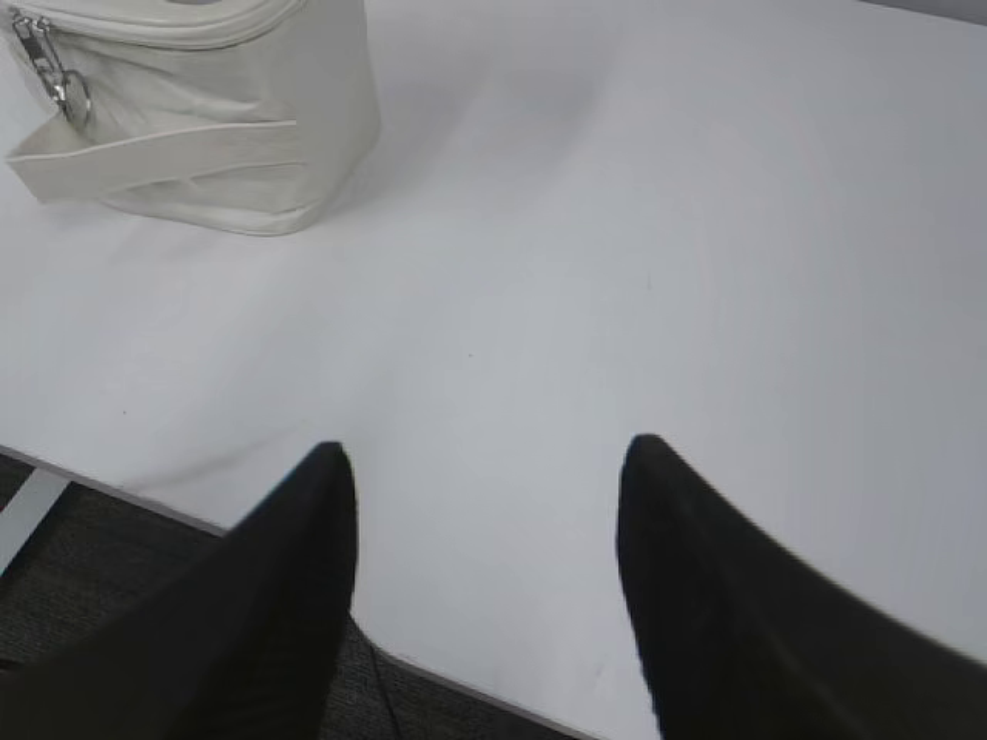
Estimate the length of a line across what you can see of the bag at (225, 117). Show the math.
Actual size ≈ 17.5 cm
Endpoints: (53, 117), (378, 117)
Apparent size = 378 − 53 = 325 px
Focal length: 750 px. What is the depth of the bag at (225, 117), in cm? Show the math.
Distance = focal length × actual size ÷ apparent size = 750 × 17.5 ÷ 325 = 40.4 cm
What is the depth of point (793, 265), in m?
0.42
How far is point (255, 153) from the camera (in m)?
0.38
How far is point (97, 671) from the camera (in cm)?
6.4
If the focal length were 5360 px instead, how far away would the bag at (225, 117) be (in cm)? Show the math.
Distance = focal length × actual size ÷ apparent size = 5360 × 17.5 ÷ 325 = 288.6 cm
